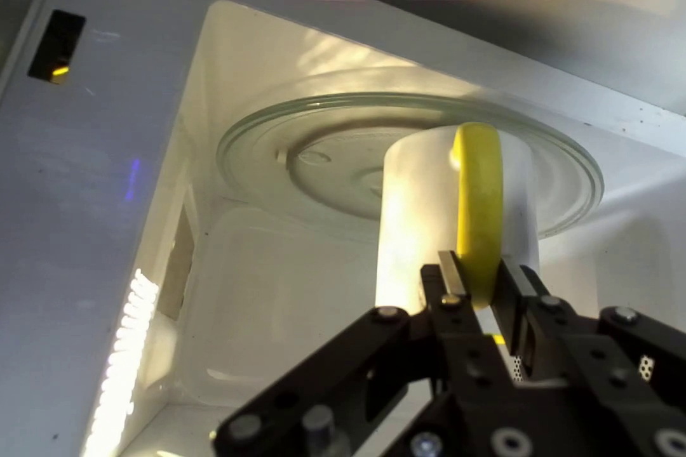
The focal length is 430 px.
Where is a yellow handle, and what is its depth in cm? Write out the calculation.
Position in the image: (476, 148)
Edge pixels: (475, 122), (483, 307)
Span in pixels = √((483 - 475)² + (307 - 122)²) = 185 px
Actual span ≈ 7.3 cm
Depth = focal length · actual span / span in pixels = 430 · 7.3 / 185 = 17.0 cm
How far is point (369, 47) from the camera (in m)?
0.197
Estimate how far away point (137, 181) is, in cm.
14.7
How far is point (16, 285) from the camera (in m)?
0.127
